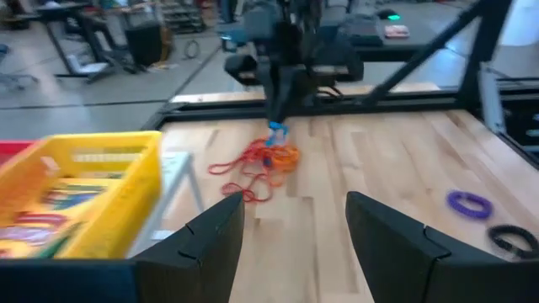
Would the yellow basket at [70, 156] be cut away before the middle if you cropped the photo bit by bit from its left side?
Yes
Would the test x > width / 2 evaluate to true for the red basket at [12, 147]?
No
